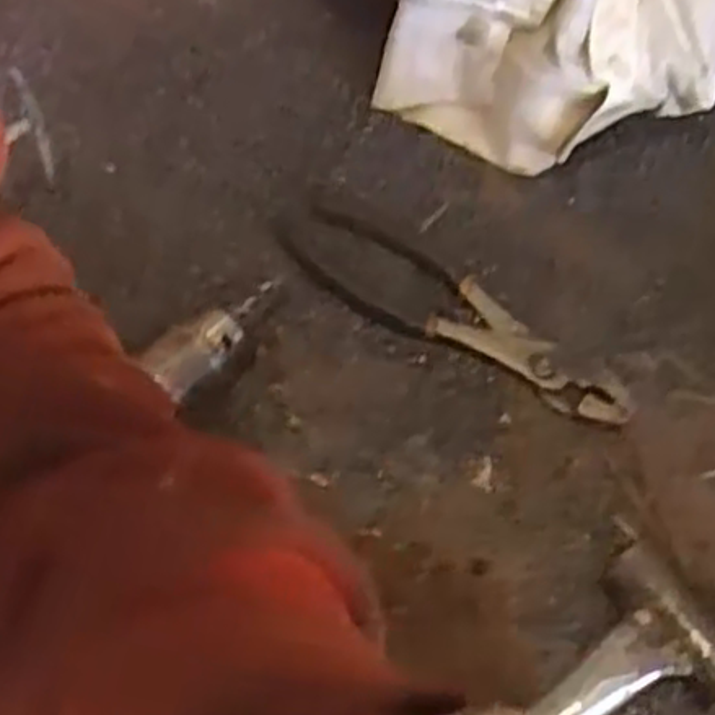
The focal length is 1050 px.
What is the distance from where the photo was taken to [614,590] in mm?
451

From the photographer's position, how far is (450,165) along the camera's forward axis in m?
0.57

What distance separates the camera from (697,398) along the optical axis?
51.2 centimetres

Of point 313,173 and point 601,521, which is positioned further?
point 313,173

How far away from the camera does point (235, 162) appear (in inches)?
22.49

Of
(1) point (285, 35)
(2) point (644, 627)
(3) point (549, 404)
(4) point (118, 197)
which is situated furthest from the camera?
(1) point (285, 35)

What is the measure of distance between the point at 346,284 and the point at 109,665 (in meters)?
0.35

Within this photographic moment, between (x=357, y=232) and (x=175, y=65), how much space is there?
0.15 meters

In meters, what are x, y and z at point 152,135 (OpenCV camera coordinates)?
(-0.112, -0.121, 0.578)

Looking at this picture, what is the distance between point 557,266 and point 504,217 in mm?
40

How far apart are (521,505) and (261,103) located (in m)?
0.27

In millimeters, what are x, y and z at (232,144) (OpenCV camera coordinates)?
(-68, -117, 576)

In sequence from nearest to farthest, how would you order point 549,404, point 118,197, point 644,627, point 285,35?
point 644,627 → point 549,404 → point 118,197 → point 285,35

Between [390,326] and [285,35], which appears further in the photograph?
[285,35]

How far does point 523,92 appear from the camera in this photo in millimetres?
538

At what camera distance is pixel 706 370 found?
0.52 meters

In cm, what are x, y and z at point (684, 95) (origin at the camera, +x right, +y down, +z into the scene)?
(17.2, -13.8, 53.7)

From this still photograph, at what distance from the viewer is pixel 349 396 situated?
1.692ft

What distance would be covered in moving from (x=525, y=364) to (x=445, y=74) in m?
0.17

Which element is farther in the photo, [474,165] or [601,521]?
[474,165]

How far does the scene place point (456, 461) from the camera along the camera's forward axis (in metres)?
0.50

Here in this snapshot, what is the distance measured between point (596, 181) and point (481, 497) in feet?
0.65

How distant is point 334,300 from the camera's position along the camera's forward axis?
0.53 m
